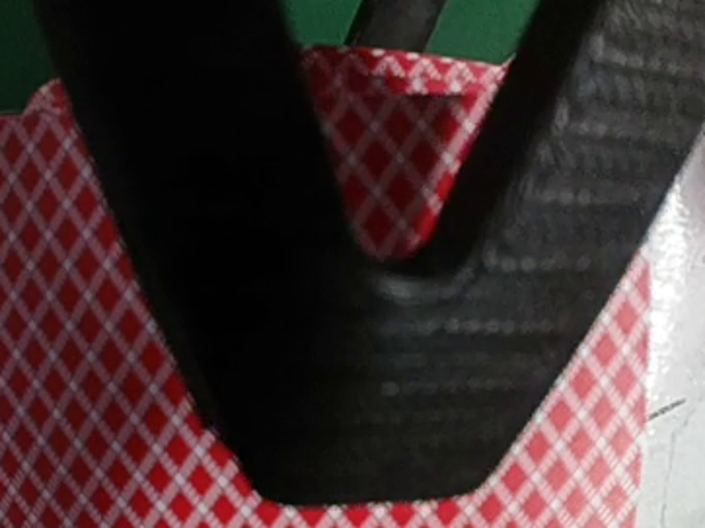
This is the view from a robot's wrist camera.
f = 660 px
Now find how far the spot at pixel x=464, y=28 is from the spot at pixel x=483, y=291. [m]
roughly 0.160 metres
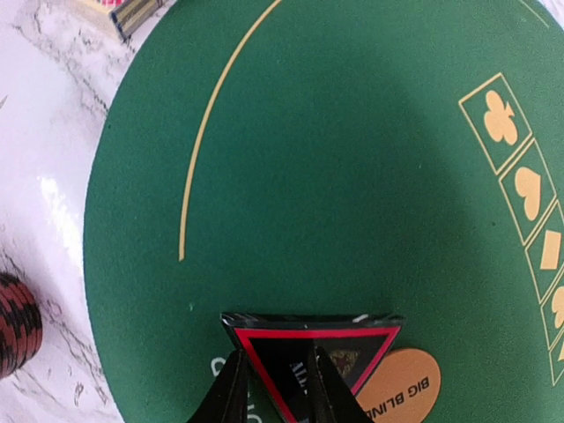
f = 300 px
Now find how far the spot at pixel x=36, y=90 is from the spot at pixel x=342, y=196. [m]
roughly 0.136 metres
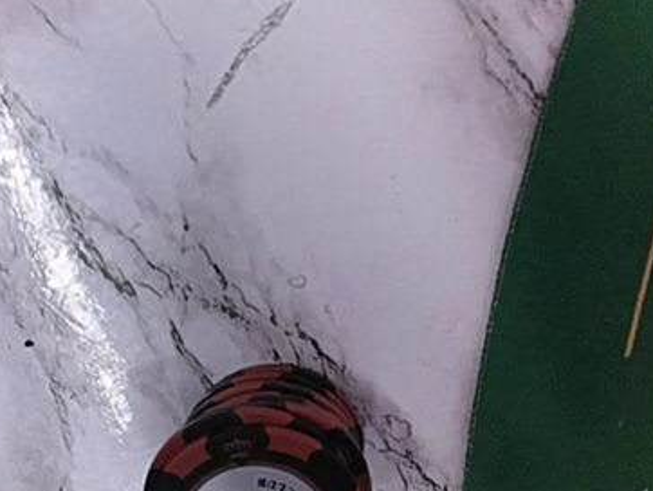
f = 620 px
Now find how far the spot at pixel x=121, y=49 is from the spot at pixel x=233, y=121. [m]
roughly 0.029 metres
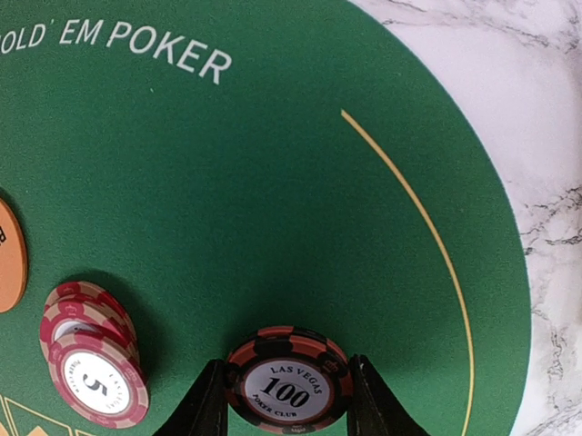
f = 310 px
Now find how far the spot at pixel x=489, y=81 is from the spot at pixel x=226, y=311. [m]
roughly 0.131 metres
